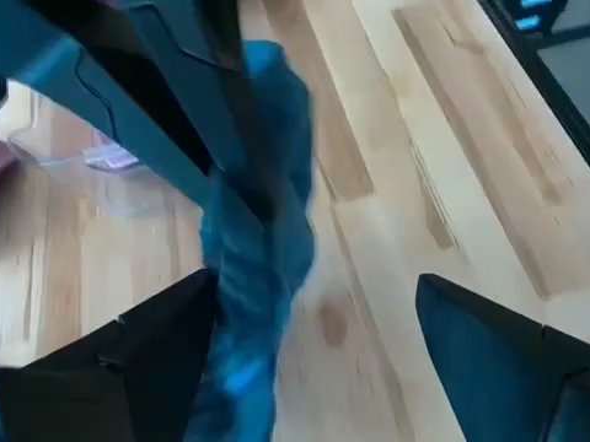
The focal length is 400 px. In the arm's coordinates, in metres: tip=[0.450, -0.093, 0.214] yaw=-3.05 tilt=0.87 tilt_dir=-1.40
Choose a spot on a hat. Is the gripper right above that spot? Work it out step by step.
Hat: at (256, 246)
Going straight down, the gripper lands at: (334, 391)
Gap right in the picture ~ -0.016 m
Gap up in the picture ~ 0.004 m
Picture right, in the arm's axes = (cos(yaw), sin(yaw)) = (cos(-3.05), sin(-3.05)) = (-0.996, -0.091)
Picture up, in the arm's axes = (-sin(yaw), cos(yaw)) = (0.091, -0.996)
Move = gap right * picture right + gap up * picture up = -0.016 * (-0.996, -0.091) + 0.004 * (0.091, -0.996) = (0.016, -0.003) m
Target = tip + move = (0.450, -0.093) + (0.016, -0.003) = (0.466, -0.096) m
Distance to move = sqrt(0.016**2 + (-0.003)**2) = 0.016 m
Lined up (within 0.02 m)? 0.016 < 0.02, so yes
